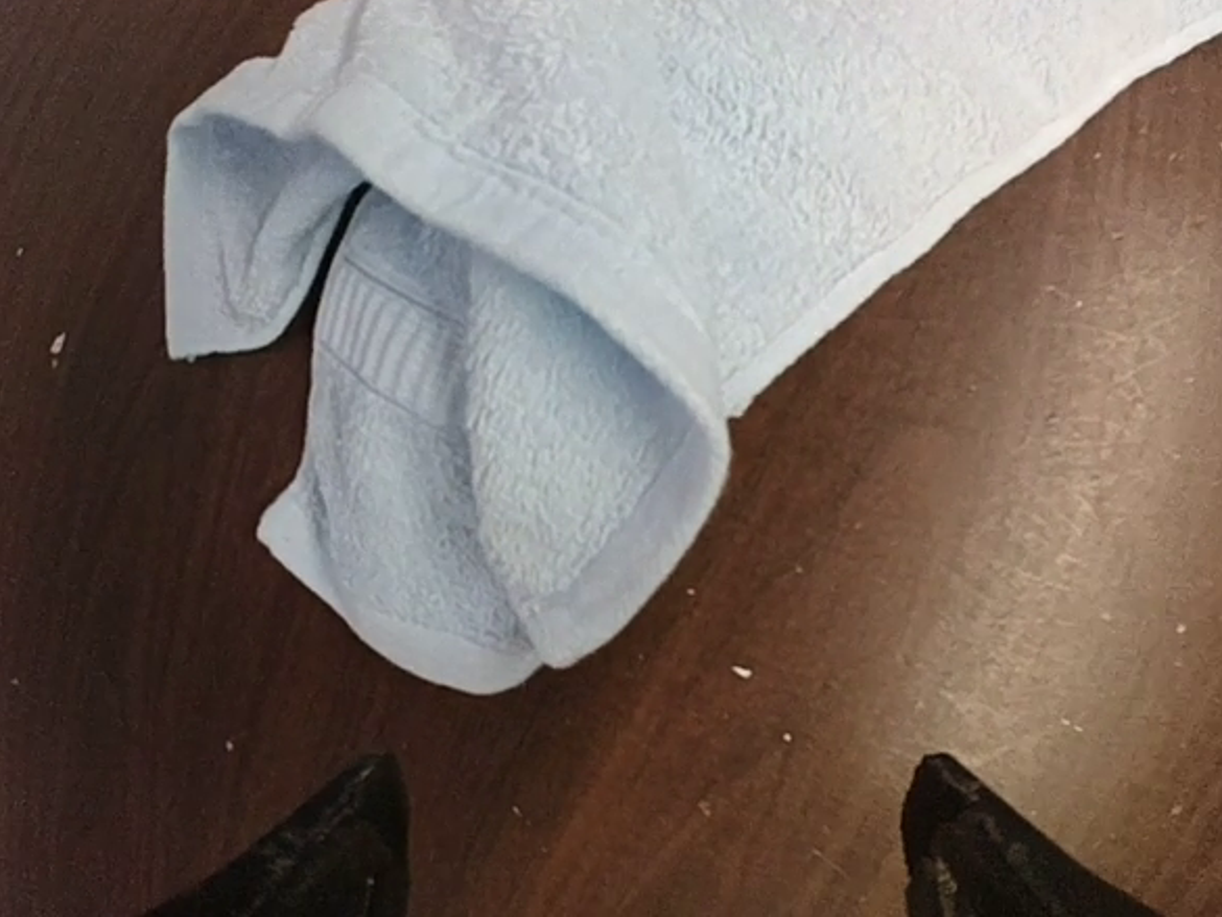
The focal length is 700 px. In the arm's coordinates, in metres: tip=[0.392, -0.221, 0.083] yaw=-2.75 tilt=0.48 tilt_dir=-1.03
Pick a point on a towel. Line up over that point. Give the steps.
Towel: at (604, 155)
Spot straight below the gripper: (678, 669)
Offset right in the image ≈ -0.009 m
Offset up in the image ≈ 0.098 m
Image right, in the arm's axes = (cos(yaw), sin(yaw)) = (cos(-2.75), sin(-2.75)) = (-0.924, -0.382)
Image up, in the arm's axes = (-sin(yaw), cos(yaw)) = (0.382, -0.924)
Move = offset right × image right + offset up × image up = -0.009 × (-0.924, -0.382) + 0.098 × (0.382, -0.924) = (0.046, -0.087) m
Target = tip + move = (0.392, -0.221) + (0.046, -0.087) = (0.438, -0.308) m
Length of the move = √(0.046² + (-0.087)²) = 0.098 m
Lined up before moving (within 0.02 m)? 0.098 ≥ 0.02, so no
